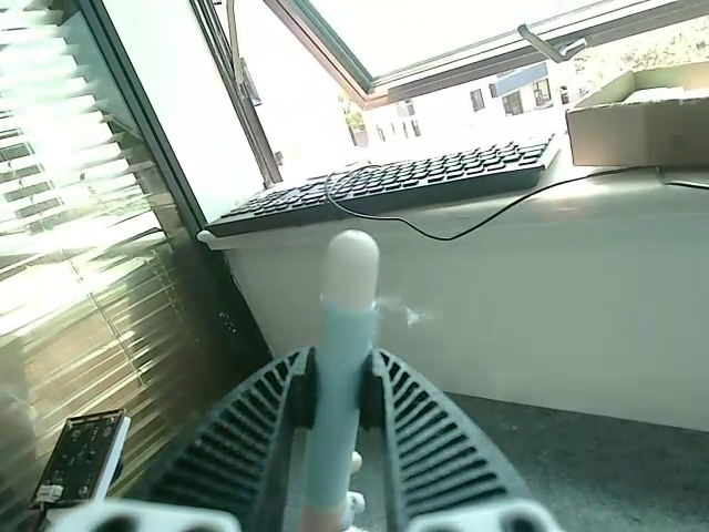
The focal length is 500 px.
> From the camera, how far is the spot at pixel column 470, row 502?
0.079 m
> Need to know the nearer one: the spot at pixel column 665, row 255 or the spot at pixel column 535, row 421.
The spot at pixel column 665, row 255
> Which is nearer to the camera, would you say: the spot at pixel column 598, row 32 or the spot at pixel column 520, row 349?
The spot at pixel column 520, row 349
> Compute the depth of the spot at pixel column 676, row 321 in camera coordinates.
0.444 m
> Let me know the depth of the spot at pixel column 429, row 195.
0.483 m
